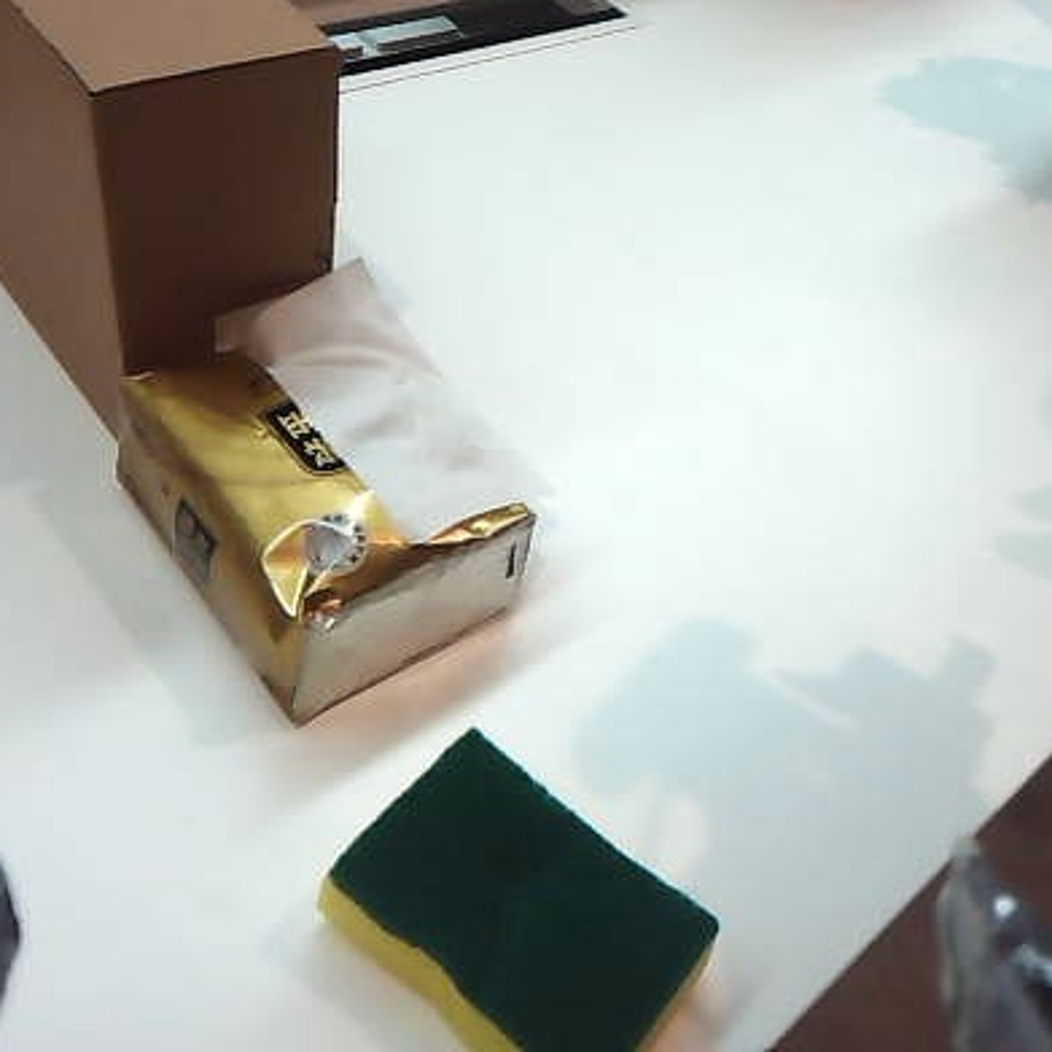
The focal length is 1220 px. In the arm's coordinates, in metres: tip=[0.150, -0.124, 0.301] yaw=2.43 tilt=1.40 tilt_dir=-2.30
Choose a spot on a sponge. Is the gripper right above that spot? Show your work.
Sponge: pixel (544, 943)
Going straight down, the gripper lands: below the picture
Error right in the picture ≈ 0.028 m
Error up in the picture ≈ 0.134 m
Picture right, in the arm's axes = (cos(yaw), sin(yaw)) = (cos(2.43), sin(2.43)) = (-0.757, 0.653)
Picture up, in the arm's axes = (-sin(yaw), cos(yaw)) = (-0.653, -0.757)
Move = error right × picture right + error up × picture up = 0.028 × (-0.757, 0.653) + 0.134 × (-0.653, -0.757) = (-0.109, -0.083) m
Goal = tip + move = (0.150, -0.124) + (-0.109, -0.083) = (0.041, -0.207) m
Length of the move = √((-0.109)² + (-0.083)²) = 0.137 m
Lined up (within 0.02 m)? 0.137 ≥ 0.02, so no
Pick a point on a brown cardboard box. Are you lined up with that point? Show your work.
Brown cardboard box: pixel (125, 103)
Going straight down, the gripper lands: below the picture
Error right in the picture ≈ -0.133 m
Error up in the picture ≈ 0.316 m
Picture right, in the arm's axes = (cos(yaw), sin(yaw)) = (cos(2.43), sin(2.43)) = (-0.757, 0.653)
Picture up, in the arm's axes = (-sin(yaw), cos(yaw)) = (-0.653, -0.757)
Move = error right × picture right + error up × picture up = -0.133 × (-0.757, 0.653) + 0.316 × (-0.653, -0.757) = (-0.106, -0.326) m
Goal = tip + move = (0.150, -0.124) + (-0.106, -0.326) = (0.044, -0.450) m
Length of the move = √((-0.106)² + (-0.326)²) = 0.343 m
Lined up (within 0.02 m)? 0.343 ≥ 0.02, so no
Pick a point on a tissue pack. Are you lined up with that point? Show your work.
Tissue pack: pixel (291, 547)
Going straight down, the gripper lands: below the picture
Error right in the picture ≈ -0.067 m
Error up in the picture ≈ 0.243 m
Picture right, in the arm's axes = (cos(yaw), sin(yaw)) = (cos(2.43), sin(2.43)) = (-0.757, 0.653)
Picture up, in the arm's axes = (-sin(yaw), cos(yaw)) = (-0.653, -0.757)
Move = error right × picture right + error up × picture up = -0.067 × (-0.757, 0.653) + 0.243 × (-0.653, -0.757) = (-0.108, -0.228) m
Goal = tip + move = (0.150, -0.124) + (-0.108, -0.228) = (0.042, -0.352) m
Length of the move = √((-0.108)² + (-0.228)²) = 0.252 m
Lined up (within 0.02 m)? 0.252 ≥ 0.02, so no
